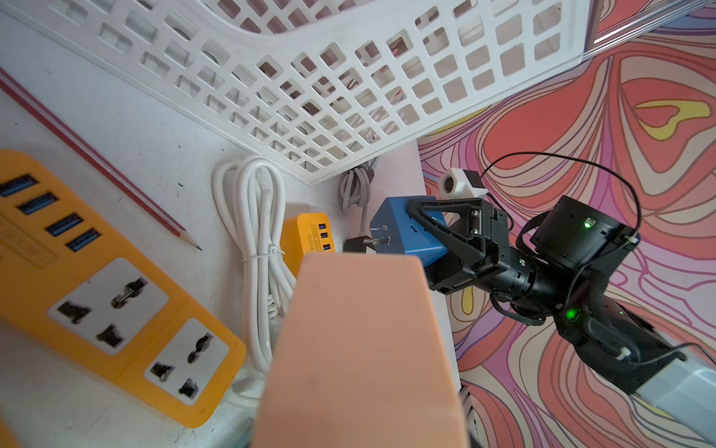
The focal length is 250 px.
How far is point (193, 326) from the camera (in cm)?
15.4
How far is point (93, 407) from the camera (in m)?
0.133
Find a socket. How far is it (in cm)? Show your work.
Position in the image: (185, 366)
Edges: (166, 345), (210, 379)
Size in pixels = sqrt((210 - 166)^2 + (379 - 345)^2) = 56 px
Real size: about 3.3 cm
Distance = focal length * real size / size in pixels = 250 * 3.3 / 56 = 14.7 cm
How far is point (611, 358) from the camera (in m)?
0.239
